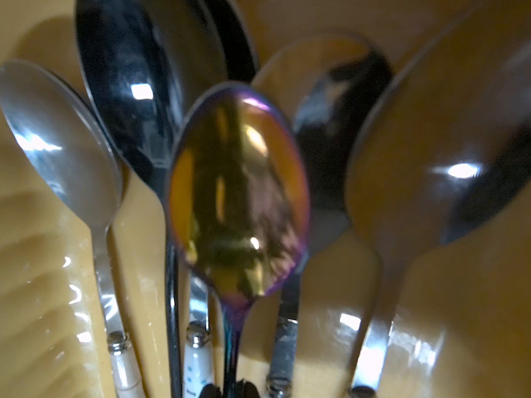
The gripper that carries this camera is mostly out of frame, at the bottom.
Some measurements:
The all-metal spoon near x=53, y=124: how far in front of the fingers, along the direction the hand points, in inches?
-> 0.8 inches
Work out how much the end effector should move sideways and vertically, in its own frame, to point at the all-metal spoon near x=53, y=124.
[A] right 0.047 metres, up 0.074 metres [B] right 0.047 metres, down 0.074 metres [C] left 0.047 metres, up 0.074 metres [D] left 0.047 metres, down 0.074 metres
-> [C] left 0.047 metres, up 0.074 metres
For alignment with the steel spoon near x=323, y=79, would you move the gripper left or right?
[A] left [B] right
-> [B] right
